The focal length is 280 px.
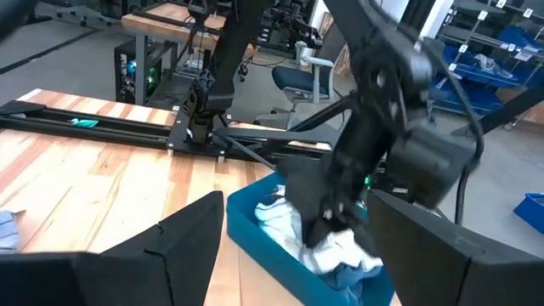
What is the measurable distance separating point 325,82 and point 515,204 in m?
2.242

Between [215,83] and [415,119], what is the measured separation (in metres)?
0.368

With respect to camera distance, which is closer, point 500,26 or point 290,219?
point 290,219

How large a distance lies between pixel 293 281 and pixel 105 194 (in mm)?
330

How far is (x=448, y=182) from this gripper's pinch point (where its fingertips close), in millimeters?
223

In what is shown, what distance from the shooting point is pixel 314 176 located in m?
0.327

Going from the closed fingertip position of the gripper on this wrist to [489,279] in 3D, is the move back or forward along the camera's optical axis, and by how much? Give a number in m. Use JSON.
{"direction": "back", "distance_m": 0.055}

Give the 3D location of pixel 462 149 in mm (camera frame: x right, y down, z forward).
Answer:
(186, -7, 268)

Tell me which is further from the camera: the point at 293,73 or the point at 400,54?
the point at 293,73

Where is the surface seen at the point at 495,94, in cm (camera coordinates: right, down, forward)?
(379.9, -104.5, 465.4)

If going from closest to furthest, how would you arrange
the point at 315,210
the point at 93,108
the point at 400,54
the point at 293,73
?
the point at 400,54
the point at 315,210
the point at 93,108
the point at 293,73

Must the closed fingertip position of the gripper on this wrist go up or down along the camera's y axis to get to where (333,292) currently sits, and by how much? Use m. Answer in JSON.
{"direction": "down", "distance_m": 0.148}

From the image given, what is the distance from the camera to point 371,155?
0.311 meters

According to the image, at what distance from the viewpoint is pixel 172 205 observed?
46.6 centimetres

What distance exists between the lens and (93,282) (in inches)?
1.51

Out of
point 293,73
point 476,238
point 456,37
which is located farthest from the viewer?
point 456,37

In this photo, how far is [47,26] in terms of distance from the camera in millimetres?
3524

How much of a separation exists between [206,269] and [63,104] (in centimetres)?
73.7

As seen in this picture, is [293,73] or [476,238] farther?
[293,73]

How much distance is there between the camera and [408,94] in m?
0.269

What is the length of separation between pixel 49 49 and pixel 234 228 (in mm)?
3663

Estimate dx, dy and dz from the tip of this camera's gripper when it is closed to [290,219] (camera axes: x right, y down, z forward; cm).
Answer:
(1.4, 7.4, 29.4)

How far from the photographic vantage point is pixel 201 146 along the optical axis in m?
0.597

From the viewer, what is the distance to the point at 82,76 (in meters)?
2.619

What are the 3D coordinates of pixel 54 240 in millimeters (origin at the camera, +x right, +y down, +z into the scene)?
(-291, 112, 362)

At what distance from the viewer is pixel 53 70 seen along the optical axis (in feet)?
8.459

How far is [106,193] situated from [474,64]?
213.43 inches
